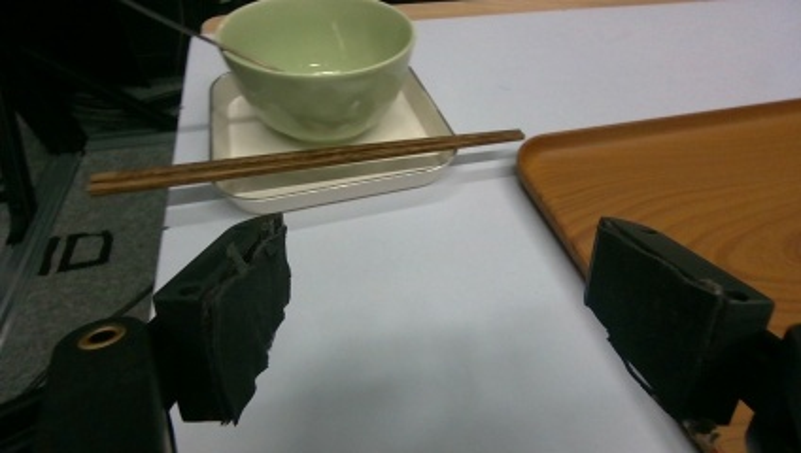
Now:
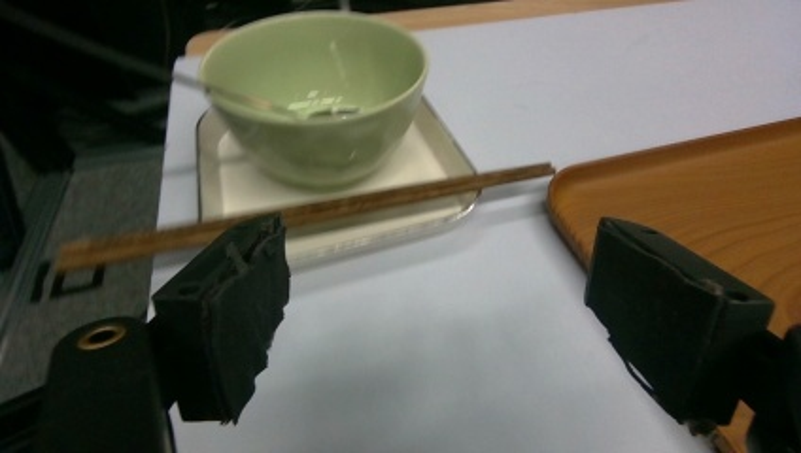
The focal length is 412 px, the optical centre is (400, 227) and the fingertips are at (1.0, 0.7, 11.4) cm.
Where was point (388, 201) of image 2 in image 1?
[374, 153]
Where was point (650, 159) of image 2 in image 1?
[614, 133]
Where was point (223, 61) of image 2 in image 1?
[237, 28]
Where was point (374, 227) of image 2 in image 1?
[361, 175]
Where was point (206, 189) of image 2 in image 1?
[217, 140]
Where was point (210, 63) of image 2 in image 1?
[226, 27]
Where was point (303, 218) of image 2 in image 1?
[299, 163]
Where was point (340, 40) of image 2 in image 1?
[341, 20]
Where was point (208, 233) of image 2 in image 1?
[217, 171]
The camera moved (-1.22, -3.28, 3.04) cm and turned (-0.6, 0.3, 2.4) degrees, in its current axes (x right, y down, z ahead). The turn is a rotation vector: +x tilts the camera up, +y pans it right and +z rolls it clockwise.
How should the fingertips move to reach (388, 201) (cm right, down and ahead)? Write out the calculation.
Match in image 1: (374, 153)
Lens distortion: small
Corrected for the turn = (374, 153) rotated by (0.6, -0.3, -2.4) degrees = (369, 150)
Disparity in y = 150 - 201 = -51 px
Pixels from centre = 150 - 227 = -77 px
Depth = (focal length · move down - pixels from centre · move ahead) / disparity = (412 · (-3.28) - (-77) · 3.04) / (-51) = (-1351.36 - (-234.08)) / (-51) = -1117.28 / (-51) = 21.9 cm
Right of the camera = (x - centre x) · depth / focal length = (388 - 400) · 21.9 / 412 = -0.6 cm
Down from the camera = (y - centre y) · depth / focal length = (201 - 227) · 21.9 / 412 = -1.4 cm
From the fingertips = (right, down, depth) - fingertips = (-0.6, -1.4, 21.9) - (1.0, 0.7, 11.4) = (-1.6, -2.1, 10.5) cm
Between the fingers? no
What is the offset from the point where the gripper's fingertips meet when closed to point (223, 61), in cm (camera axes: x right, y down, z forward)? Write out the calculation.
Match in image 1: (237, 28)
Lens distortion: small
Corrected for the turn = (237, 28) rotated by (0.6, -0.3, -2.4) degrees = (225, 29)
Disparity in y = 29 - 61 = -32 px
Pixels from centre = 29 - 227 = -198 px
Depth = (focal length · move down - pixels from centre · move ahead) / disparity = (412 · (-3.28) - (-198) · 3.04) / (-32) = (-1351.36 - (-601.92)) / (-32) = -749.44 / (-32) = 23.4 cm
Right of the camera = (x - centre x) · depth / focal length = (223 - 400) · 23.4 / 412 = -10.1 cm
Down from the camera = (y - centre y) · depth / focal length = (61 - 227) · 23.4 / 412 = -9.4 cm
From the fingertips = (right, down, depth) - fingertips = (-10.1, -9.4, 23.4) - (1.0, 0.7, 11.4) = (-11.1, -10.1, 12.0) cm
Between the fingers? no
